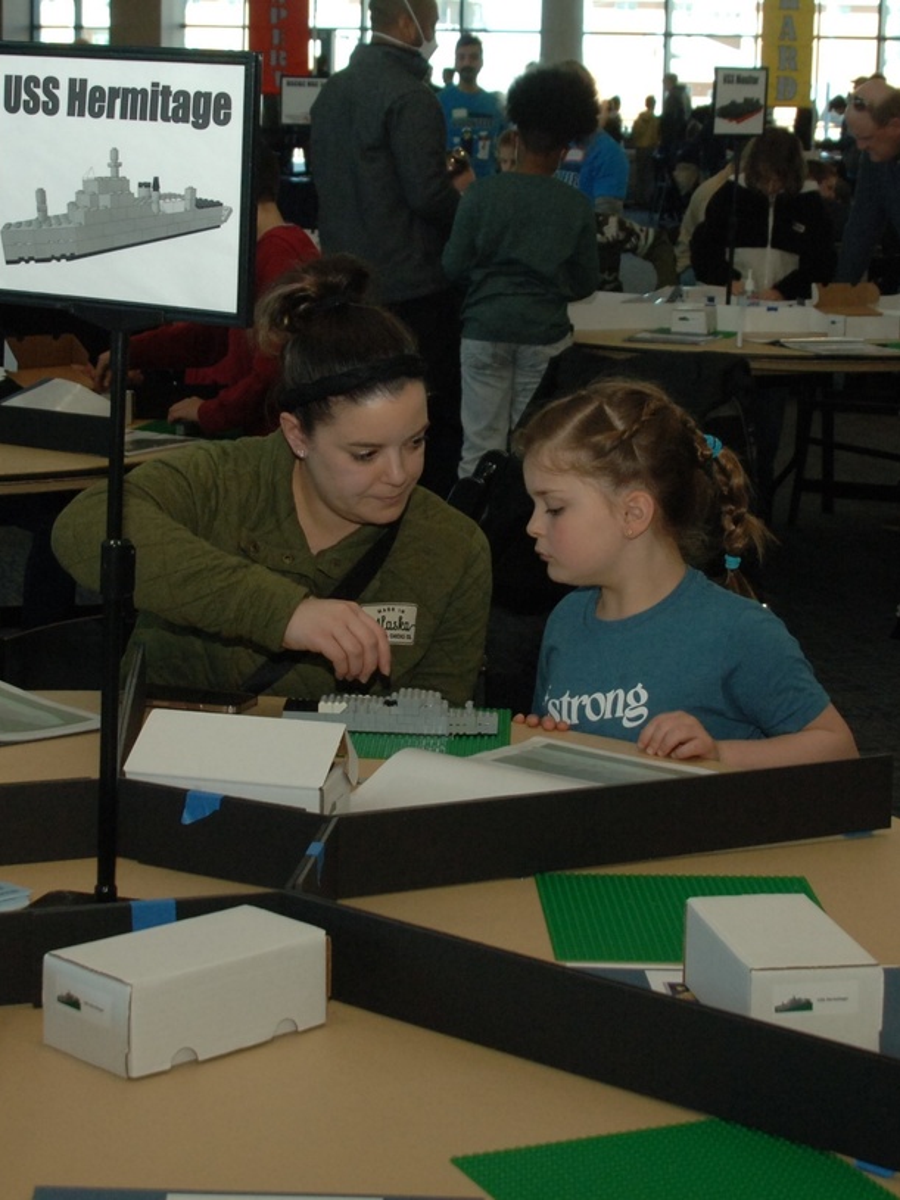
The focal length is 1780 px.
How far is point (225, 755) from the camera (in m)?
1.48
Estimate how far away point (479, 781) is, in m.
1.48
